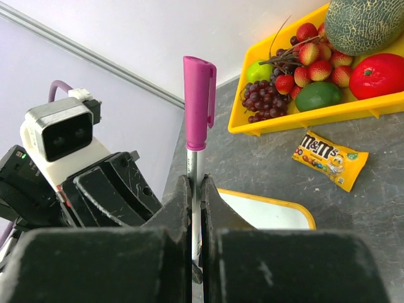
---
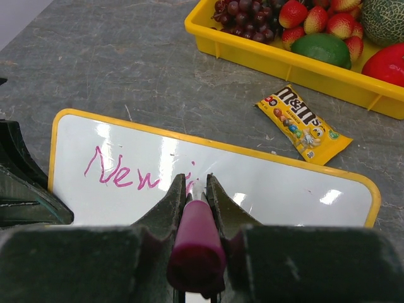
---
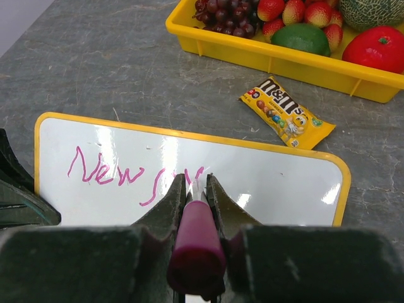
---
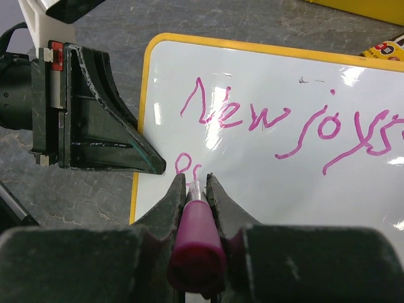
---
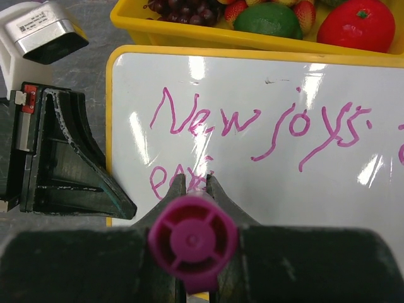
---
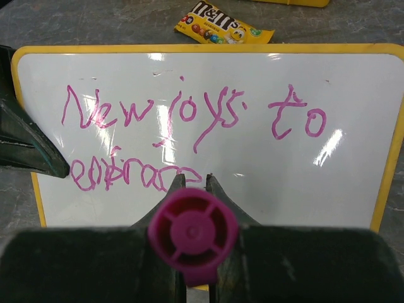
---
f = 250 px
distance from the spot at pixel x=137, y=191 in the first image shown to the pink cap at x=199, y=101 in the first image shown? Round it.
13 cm.
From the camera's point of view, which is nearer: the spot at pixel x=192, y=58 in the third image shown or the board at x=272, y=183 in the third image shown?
The board at x=272, y=183 in the third image shown.
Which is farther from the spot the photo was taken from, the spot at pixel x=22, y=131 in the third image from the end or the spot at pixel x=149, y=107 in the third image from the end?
The spot at pixel x=22, y=131 in the third image from the end.
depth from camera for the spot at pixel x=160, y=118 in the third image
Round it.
40 cm.
